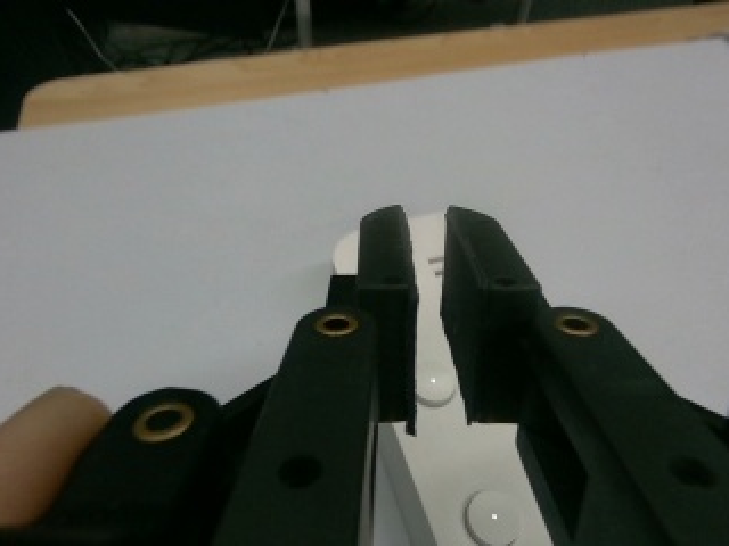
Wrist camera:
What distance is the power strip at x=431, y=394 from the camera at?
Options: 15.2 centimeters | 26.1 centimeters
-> 15.2 centimeters
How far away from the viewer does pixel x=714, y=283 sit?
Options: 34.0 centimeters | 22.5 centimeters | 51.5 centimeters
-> 22.5 centimeters
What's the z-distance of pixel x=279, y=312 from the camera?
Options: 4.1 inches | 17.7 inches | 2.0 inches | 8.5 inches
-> 8.5 inches
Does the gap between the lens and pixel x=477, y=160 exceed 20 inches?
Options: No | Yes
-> No
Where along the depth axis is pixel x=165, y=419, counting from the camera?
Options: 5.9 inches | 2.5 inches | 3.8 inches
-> 2.5 inches
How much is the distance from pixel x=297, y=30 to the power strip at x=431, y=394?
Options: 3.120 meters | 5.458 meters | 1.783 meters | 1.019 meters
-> 1.783 meters
